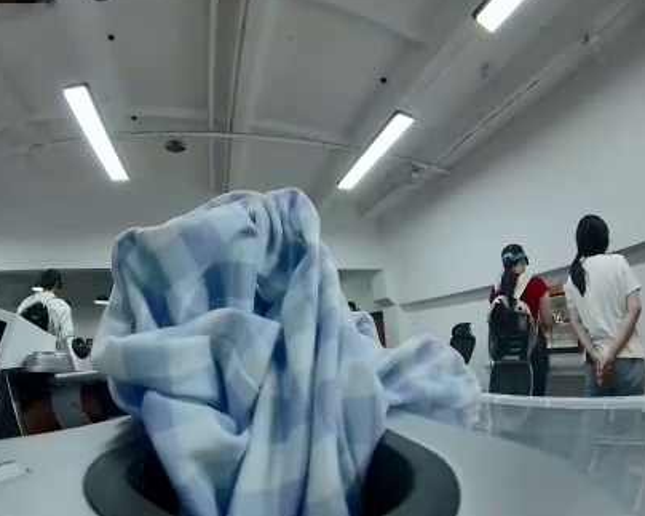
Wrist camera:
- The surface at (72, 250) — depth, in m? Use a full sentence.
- The range from the camera to the surface at (72, 250) is 2.12 m.
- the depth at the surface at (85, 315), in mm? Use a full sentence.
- Along the camera's viewing axis, the surface at (85, 315) is 3185 mm out.
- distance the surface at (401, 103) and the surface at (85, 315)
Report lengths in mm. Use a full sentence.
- Between the surface at (401, 103) and the surface at (85, 315), the distance is 5944 mm.
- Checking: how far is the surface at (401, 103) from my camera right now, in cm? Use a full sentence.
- Looking through the camera, the surface at (401, 103) is about 206 cm away.
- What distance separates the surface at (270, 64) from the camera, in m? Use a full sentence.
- From the viewpoint of this photo, the surface at (270, 64) is 1.79 m away.
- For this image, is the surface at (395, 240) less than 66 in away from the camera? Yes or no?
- no
